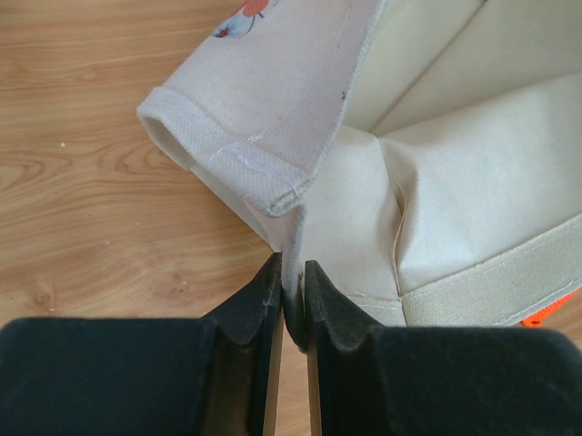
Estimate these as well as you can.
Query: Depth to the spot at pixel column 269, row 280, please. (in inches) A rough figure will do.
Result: 4 inches
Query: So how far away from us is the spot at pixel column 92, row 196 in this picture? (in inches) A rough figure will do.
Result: 10 inches
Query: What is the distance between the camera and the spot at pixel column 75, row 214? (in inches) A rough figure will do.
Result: 10 inches
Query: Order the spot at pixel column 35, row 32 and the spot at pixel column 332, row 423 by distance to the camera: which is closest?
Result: the spot at pixel column 332, row 423
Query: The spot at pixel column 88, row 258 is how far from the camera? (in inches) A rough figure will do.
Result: 10 inches
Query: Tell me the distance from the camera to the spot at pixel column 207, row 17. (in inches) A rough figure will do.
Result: 11 inches
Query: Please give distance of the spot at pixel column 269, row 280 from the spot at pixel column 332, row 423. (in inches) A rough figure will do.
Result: 2 inches
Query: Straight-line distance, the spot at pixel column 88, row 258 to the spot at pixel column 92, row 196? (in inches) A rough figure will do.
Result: 2 inches
